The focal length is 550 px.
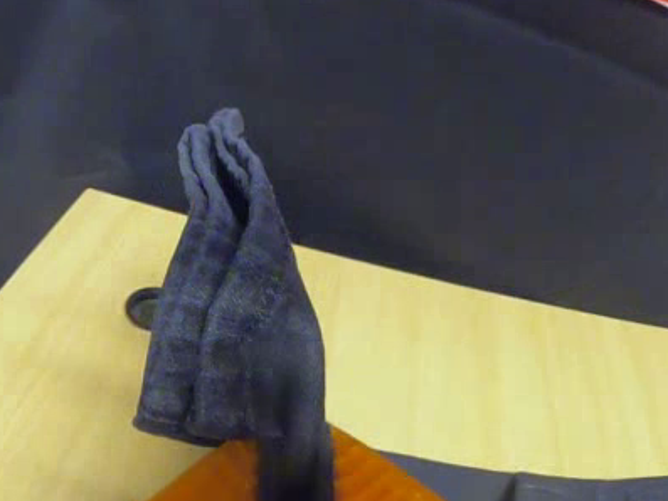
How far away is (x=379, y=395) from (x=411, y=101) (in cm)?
32.6

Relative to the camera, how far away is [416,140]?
1.763 ft

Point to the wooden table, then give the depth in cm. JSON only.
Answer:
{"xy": [569, 370], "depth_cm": 58.5}

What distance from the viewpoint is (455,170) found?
558mm

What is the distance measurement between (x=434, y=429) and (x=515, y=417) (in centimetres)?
9.7

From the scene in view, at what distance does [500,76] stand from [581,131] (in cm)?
11.0

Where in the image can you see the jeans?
[229,295]

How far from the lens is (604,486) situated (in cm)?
44.5

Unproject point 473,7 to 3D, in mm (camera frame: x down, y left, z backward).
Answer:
(-239, -127, -418)

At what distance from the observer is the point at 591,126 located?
1.596ft

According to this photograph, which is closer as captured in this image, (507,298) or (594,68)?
(594,68)

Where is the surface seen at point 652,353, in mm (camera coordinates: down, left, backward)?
(169, -435, -636)

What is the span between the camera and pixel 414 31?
0.446 meters

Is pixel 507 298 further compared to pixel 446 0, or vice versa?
pixel 507 298

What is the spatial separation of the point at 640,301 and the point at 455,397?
0.346 meters

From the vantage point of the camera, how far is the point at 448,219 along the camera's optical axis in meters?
0.613

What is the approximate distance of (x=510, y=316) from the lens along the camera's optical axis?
64.3cm

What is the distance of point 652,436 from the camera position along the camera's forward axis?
51.9 cm
